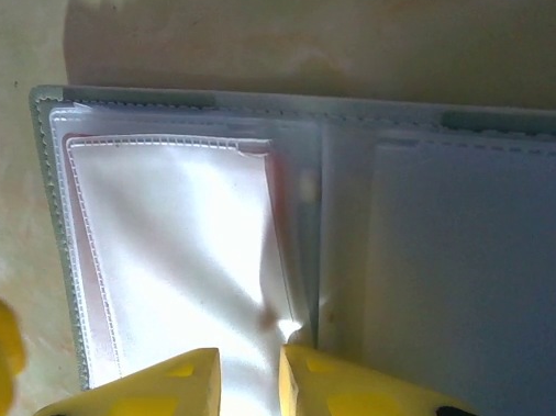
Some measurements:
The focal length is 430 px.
Report the horizontal and vertical correction that brings the gripper in line with the open card holder @ (460, 254). Answer in a sentence.

The alignment correction needed for the open card holder @ (460, 254) in the gripper's own frame is 3.3 centimetres to the right and 3.5 centimetres up.

